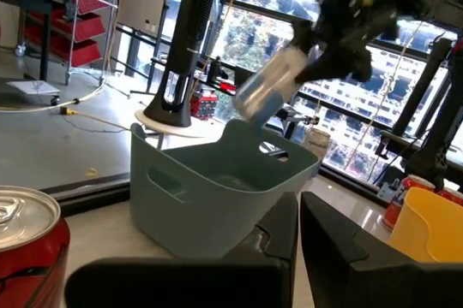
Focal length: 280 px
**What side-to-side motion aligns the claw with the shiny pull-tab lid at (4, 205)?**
143mm to the left, more or less.

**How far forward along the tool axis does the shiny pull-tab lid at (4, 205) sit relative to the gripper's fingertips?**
Around 26mm to go.

